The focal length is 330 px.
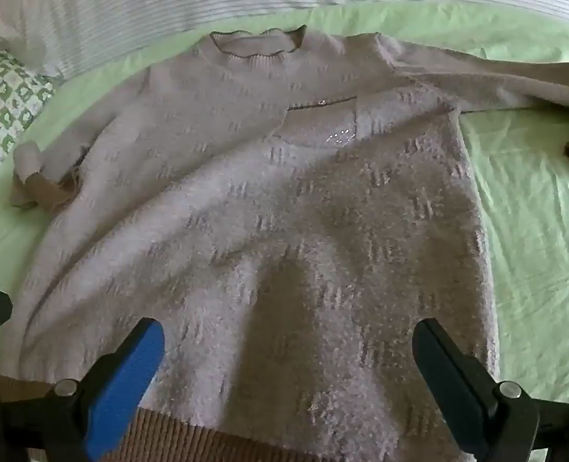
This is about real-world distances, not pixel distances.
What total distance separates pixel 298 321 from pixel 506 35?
0.50 meters

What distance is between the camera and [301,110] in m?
0.34

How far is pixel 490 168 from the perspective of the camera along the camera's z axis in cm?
23.0

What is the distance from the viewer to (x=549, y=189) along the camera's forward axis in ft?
0.66

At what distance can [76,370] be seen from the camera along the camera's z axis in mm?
183

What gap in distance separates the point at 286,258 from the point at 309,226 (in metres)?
0.03

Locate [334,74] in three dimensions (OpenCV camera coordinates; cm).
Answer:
(6.0, -19.1, 36.4)

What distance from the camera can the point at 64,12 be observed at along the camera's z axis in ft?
1.33

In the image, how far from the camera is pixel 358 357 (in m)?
0.17

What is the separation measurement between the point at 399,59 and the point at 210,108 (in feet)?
0.79

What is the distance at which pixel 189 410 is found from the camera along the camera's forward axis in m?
0.17

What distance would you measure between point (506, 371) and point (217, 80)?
461mm

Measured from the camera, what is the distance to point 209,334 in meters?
0.20

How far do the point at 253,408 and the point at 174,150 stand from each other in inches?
10.89

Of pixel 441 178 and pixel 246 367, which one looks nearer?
pixel 246 367

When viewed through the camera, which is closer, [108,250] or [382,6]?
[108,250]

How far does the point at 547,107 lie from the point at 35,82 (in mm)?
904

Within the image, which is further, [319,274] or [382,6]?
[382,6]

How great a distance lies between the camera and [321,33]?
0.41 metres

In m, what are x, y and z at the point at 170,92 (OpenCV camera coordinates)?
(-0.167, -0.203, 0.430)

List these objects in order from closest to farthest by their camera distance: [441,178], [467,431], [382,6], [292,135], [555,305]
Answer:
[467,431] < [555,305] < [441,178] < [292,135] < [382,6]

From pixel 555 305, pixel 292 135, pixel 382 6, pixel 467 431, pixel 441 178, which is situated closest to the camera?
pixel 467 431

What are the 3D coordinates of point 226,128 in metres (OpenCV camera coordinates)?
(-0.065, -0.114, 0.349)
